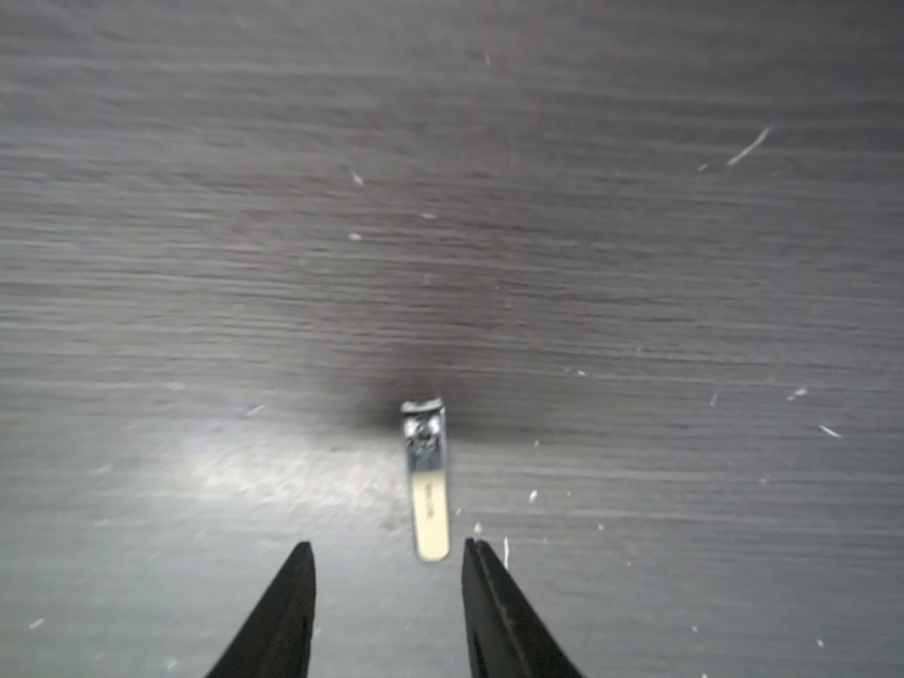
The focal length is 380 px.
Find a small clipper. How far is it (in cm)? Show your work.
Pixel: (423, 415)
Edge pixels: (422, 402), (432, 561)
Size in pixels = sqrt((432 - 422)^2 + (561 - 402)^2) = 159 px
Physical size: about 5.3 cm
Depth = focal length * physical size / size in pixels = 380 * 5.3 / 159 = 12.7 cm
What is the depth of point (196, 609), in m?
0.137
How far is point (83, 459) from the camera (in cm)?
12.4
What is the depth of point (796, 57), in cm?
9.9
